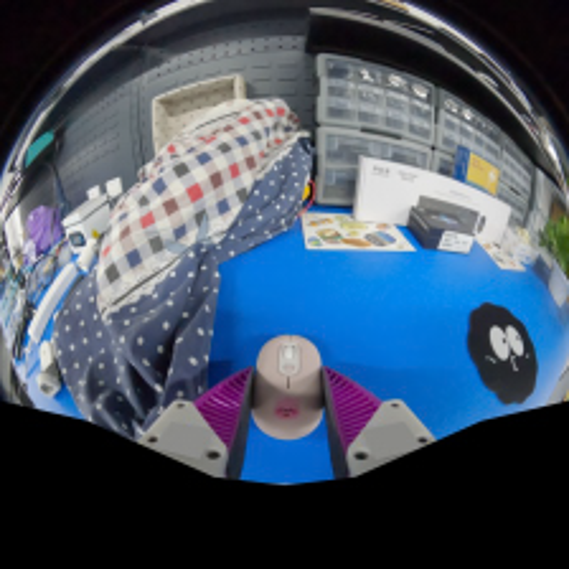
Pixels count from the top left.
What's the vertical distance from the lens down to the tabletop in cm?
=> Around 19.9 centimeters
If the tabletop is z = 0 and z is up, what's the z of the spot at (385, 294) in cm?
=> Around 0.0 centimeters
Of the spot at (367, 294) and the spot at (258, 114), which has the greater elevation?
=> The spot at (258, 114)
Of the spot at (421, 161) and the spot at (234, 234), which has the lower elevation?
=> The spot at (234, 234)
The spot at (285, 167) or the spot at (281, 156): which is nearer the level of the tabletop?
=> The spot at (285, 167)
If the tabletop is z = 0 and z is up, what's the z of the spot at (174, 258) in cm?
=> Around 4.8 centimeters
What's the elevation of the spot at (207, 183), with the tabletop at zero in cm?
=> Around 12.8 centimeters
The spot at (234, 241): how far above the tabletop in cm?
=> Around 2.9 centimeters
